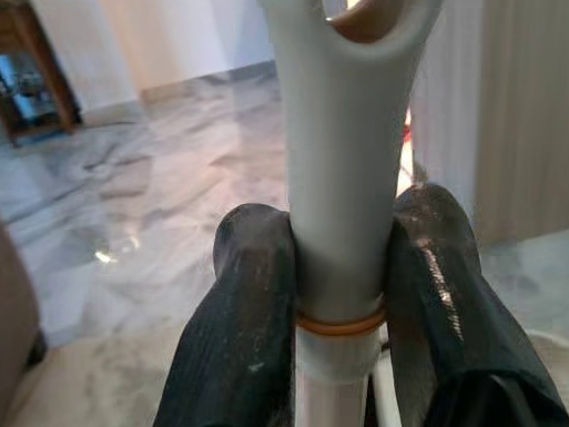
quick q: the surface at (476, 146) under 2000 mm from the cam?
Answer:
yes
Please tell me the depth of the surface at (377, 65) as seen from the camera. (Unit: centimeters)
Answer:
around 6.3 cm
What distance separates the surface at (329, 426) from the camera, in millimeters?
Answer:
around 126 mm
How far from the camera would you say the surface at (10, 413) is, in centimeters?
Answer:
around 104.8 cm
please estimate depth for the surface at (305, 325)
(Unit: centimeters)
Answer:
around 9.1 cm
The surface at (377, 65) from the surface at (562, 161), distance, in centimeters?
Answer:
around 117.1 cm
